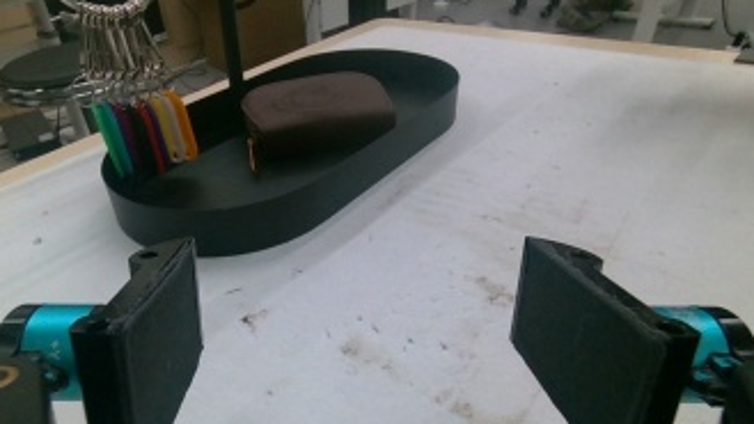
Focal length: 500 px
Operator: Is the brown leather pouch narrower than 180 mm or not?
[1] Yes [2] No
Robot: 1
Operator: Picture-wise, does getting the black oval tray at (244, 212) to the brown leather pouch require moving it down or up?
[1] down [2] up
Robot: 2
